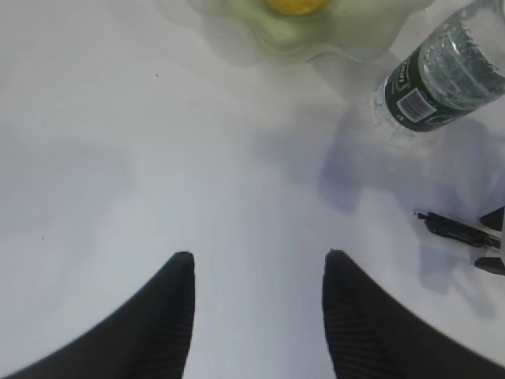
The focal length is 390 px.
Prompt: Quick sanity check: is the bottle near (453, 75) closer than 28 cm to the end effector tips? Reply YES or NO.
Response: YES

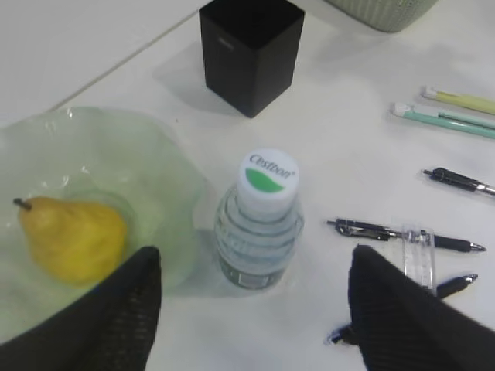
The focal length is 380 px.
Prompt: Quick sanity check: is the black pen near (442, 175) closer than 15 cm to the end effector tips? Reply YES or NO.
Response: NO

